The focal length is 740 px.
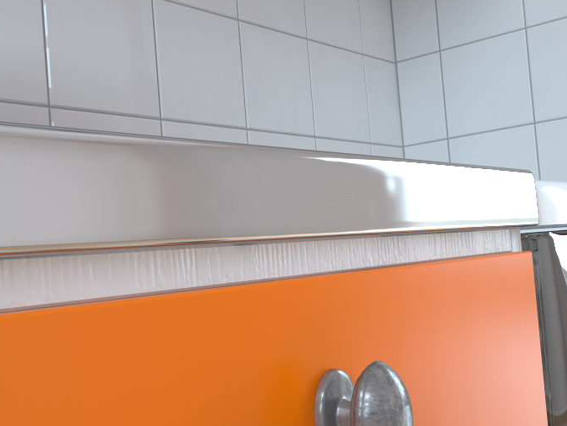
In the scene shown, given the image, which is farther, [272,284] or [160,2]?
[160,2]

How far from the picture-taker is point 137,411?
0.20m

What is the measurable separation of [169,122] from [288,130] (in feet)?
0.92

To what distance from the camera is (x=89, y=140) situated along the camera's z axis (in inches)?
7.9

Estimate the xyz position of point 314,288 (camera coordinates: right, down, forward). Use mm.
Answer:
(11, 27, 268)

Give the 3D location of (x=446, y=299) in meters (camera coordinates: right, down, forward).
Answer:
(0.08, 0.04, 0.34)

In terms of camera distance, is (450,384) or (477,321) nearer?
(450,384)

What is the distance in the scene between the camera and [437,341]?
13.1 inches

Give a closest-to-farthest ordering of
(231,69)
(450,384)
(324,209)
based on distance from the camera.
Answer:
1. (324,209)
2. (450,384)
3. (231,69)

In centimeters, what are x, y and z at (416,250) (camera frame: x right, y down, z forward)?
(6, 2, 35)

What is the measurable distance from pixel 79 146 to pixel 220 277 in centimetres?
7

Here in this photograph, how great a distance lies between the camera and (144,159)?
215 millimetres

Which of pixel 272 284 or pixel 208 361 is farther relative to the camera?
pixel 272 284

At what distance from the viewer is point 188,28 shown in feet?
3.83

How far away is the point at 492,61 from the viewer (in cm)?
149

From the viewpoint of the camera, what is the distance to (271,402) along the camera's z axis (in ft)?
0.80

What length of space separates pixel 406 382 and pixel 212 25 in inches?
39.0

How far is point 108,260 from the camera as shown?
216mm

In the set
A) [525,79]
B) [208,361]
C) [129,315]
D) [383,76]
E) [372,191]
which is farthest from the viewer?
[383,76]

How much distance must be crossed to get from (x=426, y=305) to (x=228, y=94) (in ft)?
3.08

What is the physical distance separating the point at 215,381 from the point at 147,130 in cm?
89

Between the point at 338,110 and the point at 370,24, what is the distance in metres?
0.24

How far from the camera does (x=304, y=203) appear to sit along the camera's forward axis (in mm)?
269
